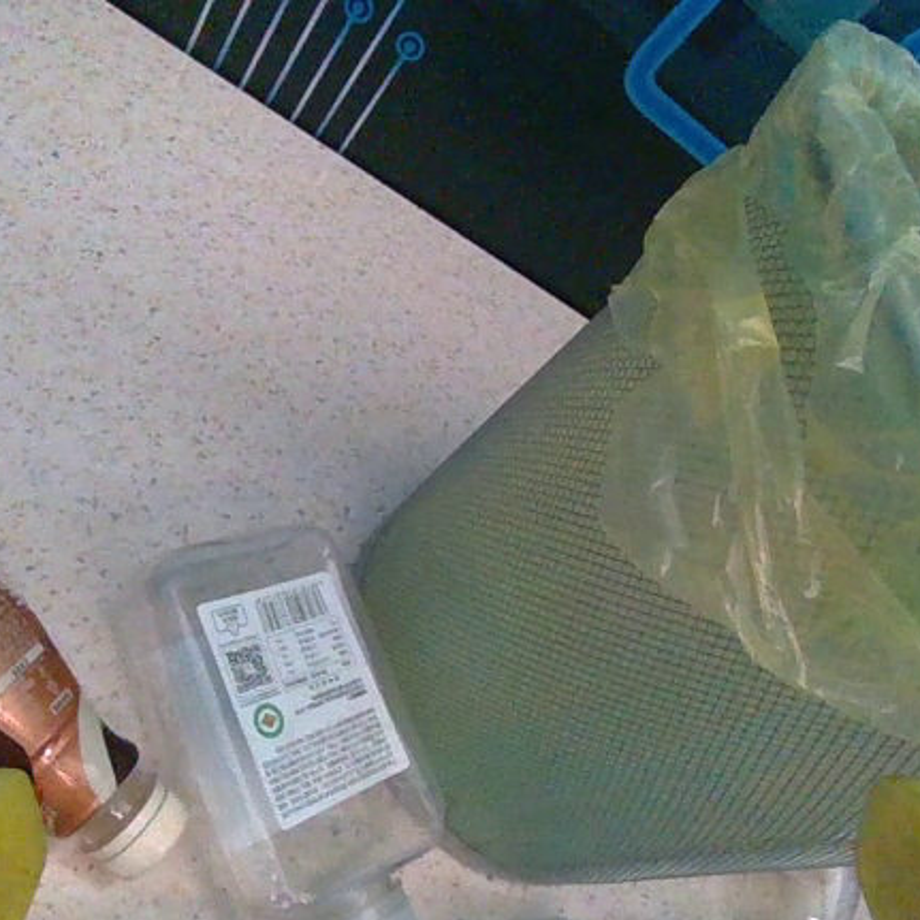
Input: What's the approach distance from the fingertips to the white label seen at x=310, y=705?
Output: 17.7 cm.
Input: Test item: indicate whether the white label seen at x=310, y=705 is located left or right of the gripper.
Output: Left.
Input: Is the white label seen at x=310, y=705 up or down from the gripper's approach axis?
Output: Down.
